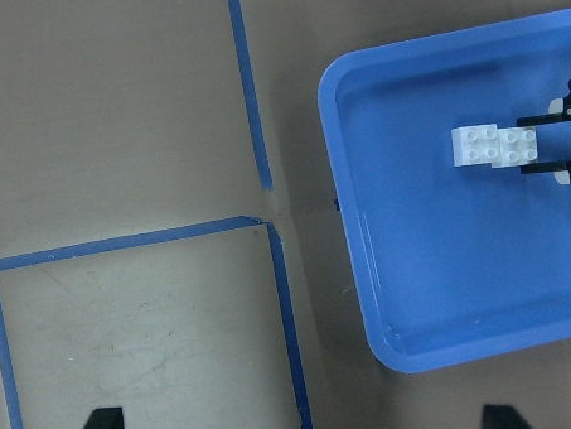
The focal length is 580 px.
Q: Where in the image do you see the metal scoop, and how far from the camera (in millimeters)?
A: This image doesn't seem to have a metal scoop in it.
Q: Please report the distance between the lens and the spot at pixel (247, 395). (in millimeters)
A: 503 mm
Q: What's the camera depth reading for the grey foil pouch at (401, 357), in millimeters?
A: I'd need a view that shows the grey foil pouch, and this one doesn't.
